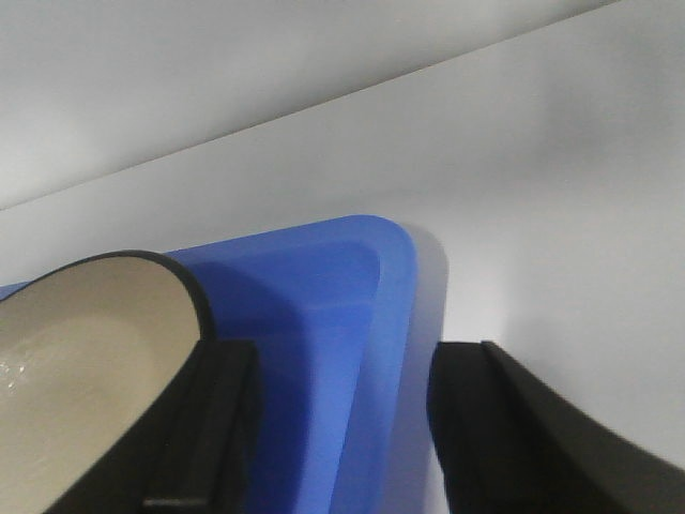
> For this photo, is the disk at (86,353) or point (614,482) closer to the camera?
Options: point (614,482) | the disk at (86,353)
point (614,482)
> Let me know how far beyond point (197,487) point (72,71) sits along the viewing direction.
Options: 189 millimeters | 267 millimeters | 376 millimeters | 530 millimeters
376 millimeters
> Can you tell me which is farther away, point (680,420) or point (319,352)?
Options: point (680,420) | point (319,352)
point (319,352)
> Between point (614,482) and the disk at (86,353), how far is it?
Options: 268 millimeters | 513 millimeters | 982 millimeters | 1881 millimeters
268 millimeters
